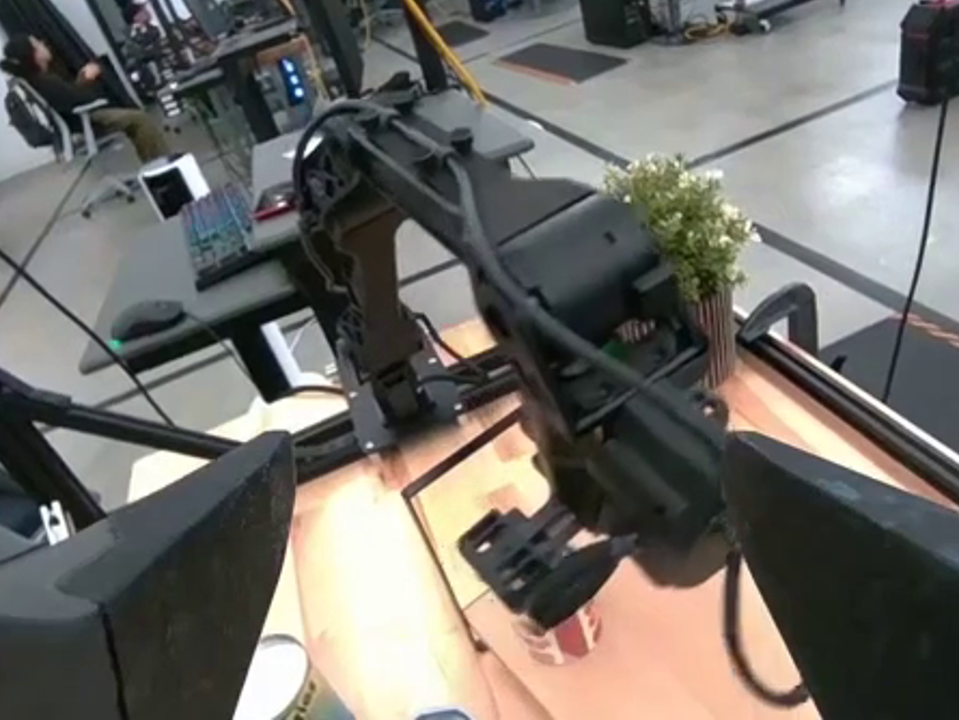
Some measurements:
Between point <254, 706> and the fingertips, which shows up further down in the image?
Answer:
Point <254, 706>.
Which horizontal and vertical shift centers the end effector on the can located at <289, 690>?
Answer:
Left by 12.0 cm; down by 33.3 cm.
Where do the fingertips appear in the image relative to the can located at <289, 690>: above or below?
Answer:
Above.
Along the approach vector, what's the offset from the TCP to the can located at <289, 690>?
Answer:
Approx. 25.7 cm.
